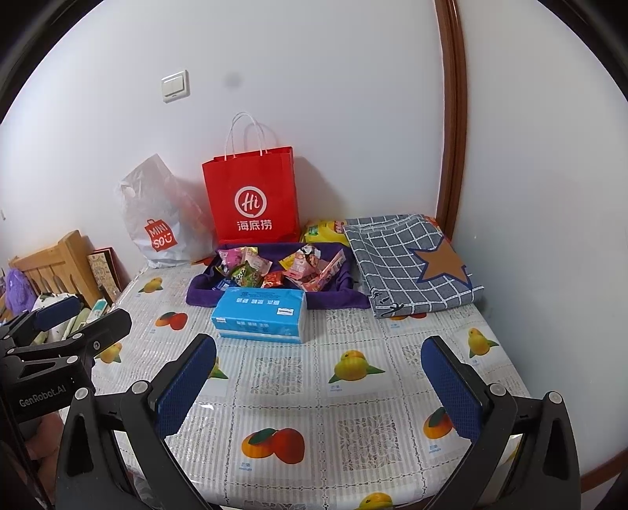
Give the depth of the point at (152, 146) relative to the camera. about 21.4 in
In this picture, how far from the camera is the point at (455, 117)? about 20.0 in
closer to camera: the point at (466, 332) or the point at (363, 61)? the point at (466, 332)
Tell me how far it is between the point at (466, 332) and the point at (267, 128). about 26.4 in
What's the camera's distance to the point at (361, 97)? about 20.6 in
